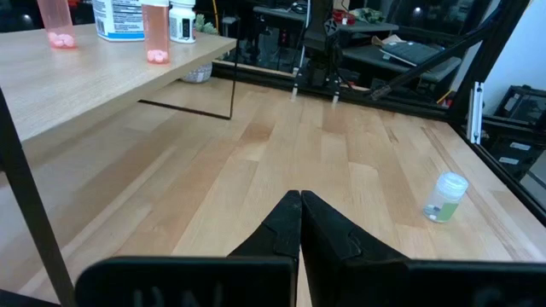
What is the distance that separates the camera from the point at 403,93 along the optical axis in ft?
2.60

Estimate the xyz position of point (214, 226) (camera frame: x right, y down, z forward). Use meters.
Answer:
(-0.072, 0.083, 0.328)

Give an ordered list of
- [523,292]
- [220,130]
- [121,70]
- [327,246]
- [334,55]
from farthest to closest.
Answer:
[334,55], [220,130], [121,70], [327,246], [523,292]

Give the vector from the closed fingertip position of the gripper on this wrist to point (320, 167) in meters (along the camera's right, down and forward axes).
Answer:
(0.065, 0.000, 0.352)

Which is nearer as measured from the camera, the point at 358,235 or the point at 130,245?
the point at 358,235

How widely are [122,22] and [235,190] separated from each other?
0.26 meters

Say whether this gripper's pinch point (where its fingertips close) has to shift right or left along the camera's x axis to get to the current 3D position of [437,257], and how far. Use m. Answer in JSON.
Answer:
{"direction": "right", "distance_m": 0.185}

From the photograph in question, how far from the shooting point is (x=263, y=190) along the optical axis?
1.286ft

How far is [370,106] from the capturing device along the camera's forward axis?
75.3cm

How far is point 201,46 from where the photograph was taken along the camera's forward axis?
39.9 cm

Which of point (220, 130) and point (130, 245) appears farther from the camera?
point (220, 130)

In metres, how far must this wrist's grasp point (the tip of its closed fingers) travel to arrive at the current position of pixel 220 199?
0.27

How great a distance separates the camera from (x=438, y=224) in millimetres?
381

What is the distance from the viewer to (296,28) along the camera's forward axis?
44.11 inches

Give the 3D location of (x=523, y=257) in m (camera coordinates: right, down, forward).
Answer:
(0.317, 0.130, 0.349)

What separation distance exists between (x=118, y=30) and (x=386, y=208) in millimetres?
434

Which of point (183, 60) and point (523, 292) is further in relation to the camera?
point (183, 60)

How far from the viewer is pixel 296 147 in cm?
50.5

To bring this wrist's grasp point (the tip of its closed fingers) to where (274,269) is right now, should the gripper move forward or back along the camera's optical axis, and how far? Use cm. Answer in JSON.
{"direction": "back", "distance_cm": 7.5}

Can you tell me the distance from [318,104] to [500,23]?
416 millimetres

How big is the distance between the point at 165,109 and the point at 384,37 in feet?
3.69

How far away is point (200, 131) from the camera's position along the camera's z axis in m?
0.50

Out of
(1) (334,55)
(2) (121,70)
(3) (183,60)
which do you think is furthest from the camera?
(1) (334,55)

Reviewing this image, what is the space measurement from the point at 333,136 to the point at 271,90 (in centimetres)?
26.8

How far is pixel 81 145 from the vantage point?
1.359 feet

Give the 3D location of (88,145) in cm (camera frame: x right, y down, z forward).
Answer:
(-28.5, -1.7, 41.7)

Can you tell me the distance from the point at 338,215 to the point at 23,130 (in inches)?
7.02
